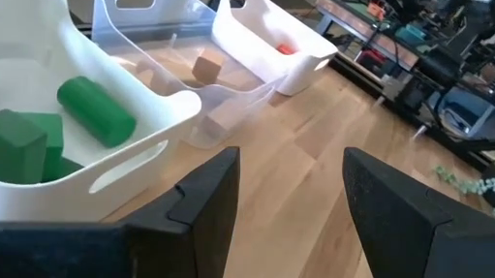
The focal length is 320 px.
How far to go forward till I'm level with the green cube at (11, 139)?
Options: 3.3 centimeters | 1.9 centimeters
3.3 centimeters
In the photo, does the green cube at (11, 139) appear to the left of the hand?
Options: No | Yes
Yes
